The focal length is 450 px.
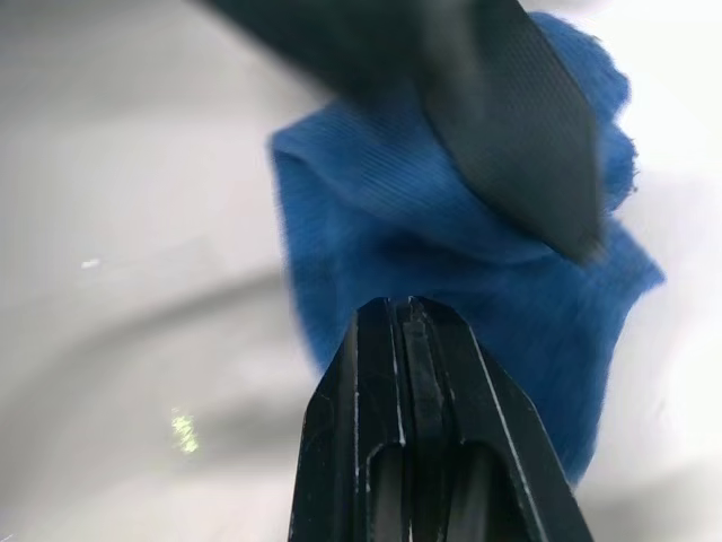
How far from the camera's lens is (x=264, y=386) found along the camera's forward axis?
121mm

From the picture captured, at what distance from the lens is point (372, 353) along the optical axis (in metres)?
0.069

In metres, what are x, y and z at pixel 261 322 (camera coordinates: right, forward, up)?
(-0.026, 0.121, -0.014)

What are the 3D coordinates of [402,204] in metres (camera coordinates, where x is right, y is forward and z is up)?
(0.010, 0.097, 0.015)

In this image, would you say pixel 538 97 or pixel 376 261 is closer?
pixel 538 97

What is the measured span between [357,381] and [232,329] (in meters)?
0.065

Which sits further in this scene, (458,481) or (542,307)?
(542,307)

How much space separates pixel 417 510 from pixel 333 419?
1.8 cm

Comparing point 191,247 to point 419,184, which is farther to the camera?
point 191,247

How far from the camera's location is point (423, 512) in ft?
0.201

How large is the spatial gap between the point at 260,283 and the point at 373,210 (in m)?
0.042

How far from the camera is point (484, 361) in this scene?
0.227ft

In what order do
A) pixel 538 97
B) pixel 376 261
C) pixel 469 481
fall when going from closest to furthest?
pixel 469 481
pixel 538 97
pixel 376 261

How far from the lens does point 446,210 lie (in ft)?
0.306

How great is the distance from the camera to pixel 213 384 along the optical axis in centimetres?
12.2

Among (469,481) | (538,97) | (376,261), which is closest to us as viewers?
(469,481)

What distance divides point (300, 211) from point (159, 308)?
49 mm

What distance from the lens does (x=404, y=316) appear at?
0.079 meters

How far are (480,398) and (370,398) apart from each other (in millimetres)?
16

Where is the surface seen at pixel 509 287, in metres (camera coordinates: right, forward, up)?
(0.034, 0.097, -0.003)

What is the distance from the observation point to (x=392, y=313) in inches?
3.12

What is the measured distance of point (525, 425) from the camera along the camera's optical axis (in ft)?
0.199

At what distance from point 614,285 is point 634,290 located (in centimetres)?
1.0
